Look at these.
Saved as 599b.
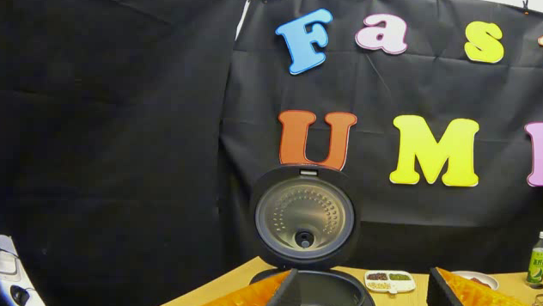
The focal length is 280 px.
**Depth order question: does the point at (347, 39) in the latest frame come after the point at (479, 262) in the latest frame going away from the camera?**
Yep.

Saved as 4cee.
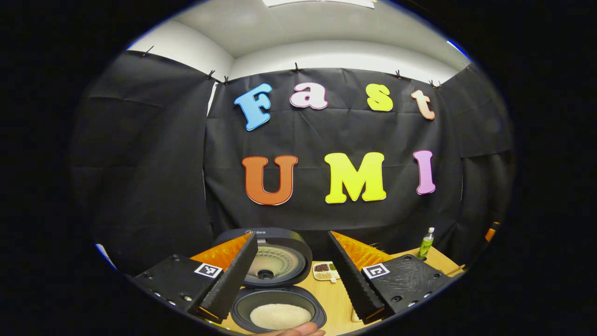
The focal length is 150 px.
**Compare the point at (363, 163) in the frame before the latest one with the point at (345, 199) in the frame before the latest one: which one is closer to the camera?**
Should be the point at (345, 199) in the frame before the latest one.

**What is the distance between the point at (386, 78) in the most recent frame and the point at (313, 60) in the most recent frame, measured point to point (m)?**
About 0.575m, straight-line.

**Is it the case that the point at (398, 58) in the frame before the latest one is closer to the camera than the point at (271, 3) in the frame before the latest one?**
Yep.

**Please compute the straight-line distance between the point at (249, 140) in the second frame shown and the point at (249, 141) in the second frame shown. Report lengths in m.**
Roughly 0.010m in a straight line.

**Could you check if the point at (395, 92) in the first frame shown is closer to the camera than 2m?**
Yep.

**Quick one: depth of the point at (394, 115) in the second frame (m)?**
0.732m, roughly.

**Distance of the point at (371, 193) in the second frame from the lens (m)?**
Estimated at 0.723m.

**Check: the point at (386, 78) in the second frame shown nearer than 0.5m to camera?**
Nope.

